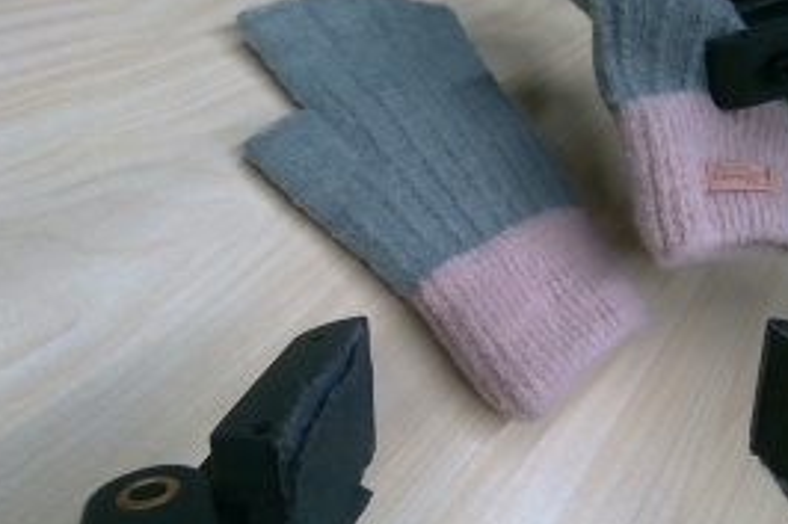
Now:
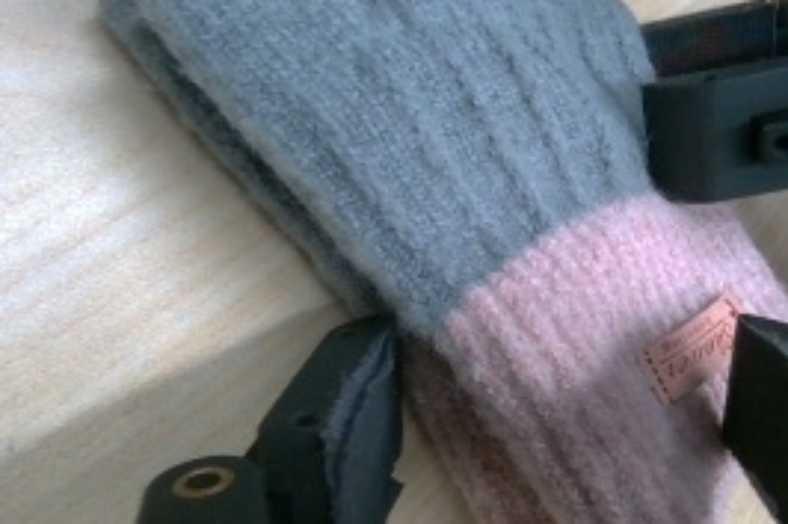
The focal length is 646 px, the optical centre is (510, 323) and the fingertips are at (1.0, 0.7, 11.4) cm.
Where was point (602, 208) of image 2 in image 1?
[529, 212]
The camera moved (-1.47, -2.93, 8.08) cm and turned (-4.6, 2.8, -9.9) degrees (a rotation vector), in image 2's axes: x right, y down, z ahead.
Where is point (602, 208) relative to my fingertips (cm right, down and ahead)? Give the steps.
Same point in image 1: (529, 212)
Lens distortion: small
Corrected for the turn = (529, 212) rotated by (4.6, -2.8, 9.9) degrees = (521, 160)
Parallax in x = 521 - 602 = -81 px
Pixels from centre = 521 - 510 = 11 px
Depth = (focal length * move right - pixels from centre * move ahead) / parallax = (646 * (-1.47) - 11 * 8.08) / (-81) = (-949.62 - 88.88) / (-81) = -1038.5 / (-81) = 12.8 cm
Right of the camera = (x - centre x) * depth / focal length = (602 - 510) * 12.8 / 646 = 1.8 cm
Down from the camera = (y - centre y) * depth / focal length = (208 - 323) * 12.8 / 646 = -2.3 cm
From the fingertips = (right, down, depth) - fingertips = (1.8, -2.3, 12.8) - (1.0, 0.7, 11.4) = (0.8, -3.0, 1.4) cm
If I closed now, would that point be between the fingertips? no
